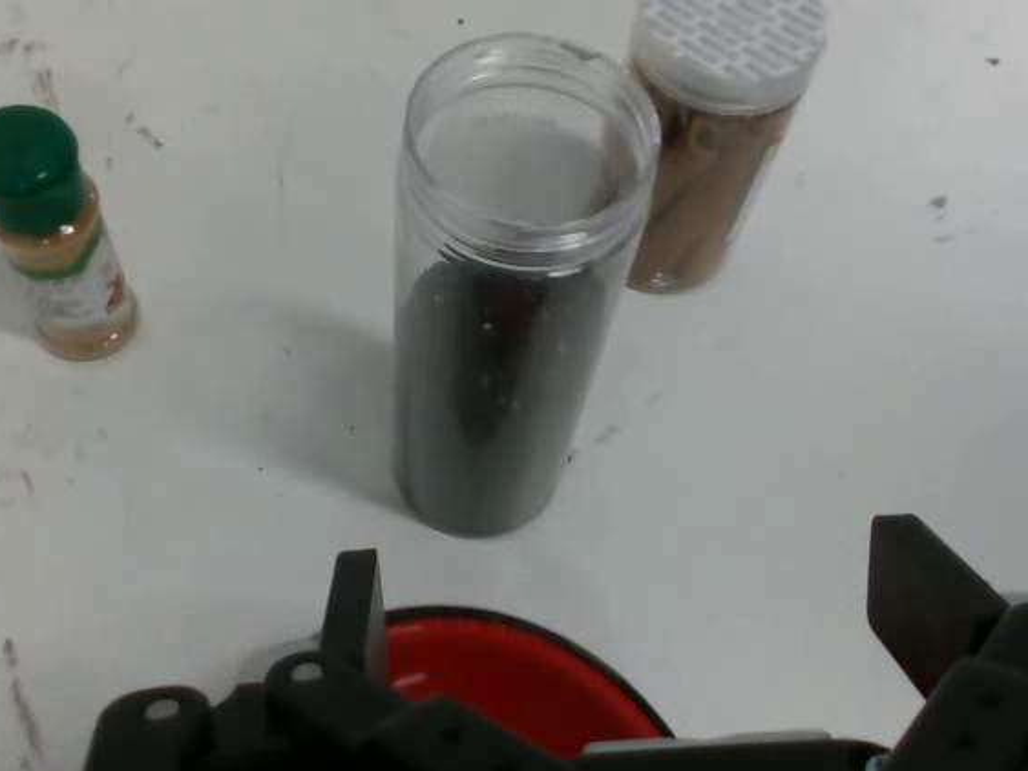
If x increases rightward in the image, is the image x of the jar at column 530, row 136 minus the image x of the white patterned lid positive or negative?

negative

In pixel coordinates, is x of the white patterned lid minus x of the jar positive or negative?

positive

